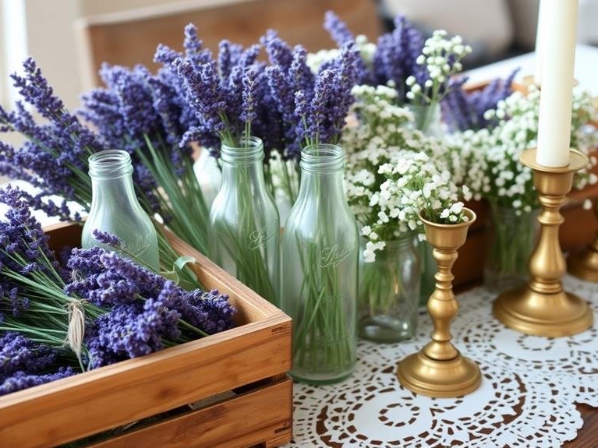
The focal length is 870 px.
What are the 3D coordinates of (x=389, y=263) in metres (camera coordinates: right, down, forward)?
(0.12, 0.05, 1.14)

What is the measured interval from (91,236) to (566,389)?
60 cm

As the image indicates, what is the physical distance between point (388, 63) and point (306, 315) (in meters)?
0.48

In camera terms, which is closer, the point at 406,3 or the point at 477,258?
the point at 477,258

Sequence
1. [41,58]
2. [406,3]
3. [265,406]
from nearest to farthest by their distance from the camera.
1. [265,406]
2. [41,58]
3. [406,3]

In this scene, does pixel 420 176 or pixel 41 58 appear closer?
pixel 420 176

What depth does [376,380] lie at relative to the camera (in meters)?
1.10

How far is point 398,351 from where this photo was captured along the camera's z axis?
1.16 metres

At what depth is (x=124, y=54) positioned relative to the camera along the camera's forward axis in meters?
1.87

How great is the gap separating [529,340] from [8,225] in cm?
69

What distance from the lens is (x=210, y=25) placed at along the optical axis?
2017 millimetres

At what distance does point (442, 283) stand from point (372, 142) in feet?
0.70

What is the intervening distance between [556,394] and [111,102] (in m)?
0.70

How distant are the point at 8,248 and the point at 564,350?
28.3 inches

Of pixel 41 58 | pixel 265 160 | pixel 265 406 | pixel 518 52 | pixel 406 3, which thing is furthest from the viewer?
pixel 518 52

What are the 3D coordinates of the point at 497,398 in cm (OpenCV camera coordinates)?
(24, 21, 107)

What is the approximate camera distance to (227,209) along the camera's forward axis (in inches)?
41.6

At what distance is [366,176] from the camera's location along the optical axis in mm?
1078

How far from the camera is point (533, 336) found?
47.3 inches

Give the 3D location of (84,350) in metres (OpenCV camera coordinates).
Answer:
(-0.22, 0.13, 0.91)

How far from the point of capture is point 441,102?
1.46m

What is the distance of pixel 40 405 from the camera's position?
0.79 metres

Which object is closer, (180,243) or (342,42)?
(180,243)
